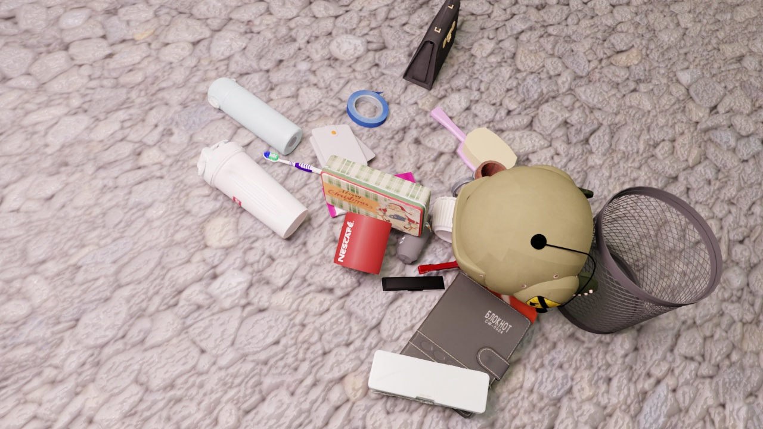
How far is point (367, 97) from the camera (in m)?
1.206
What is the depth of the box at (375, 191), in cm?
101.5
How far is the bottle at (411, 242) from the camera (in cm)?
106.7
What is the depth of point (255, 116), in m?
1.089
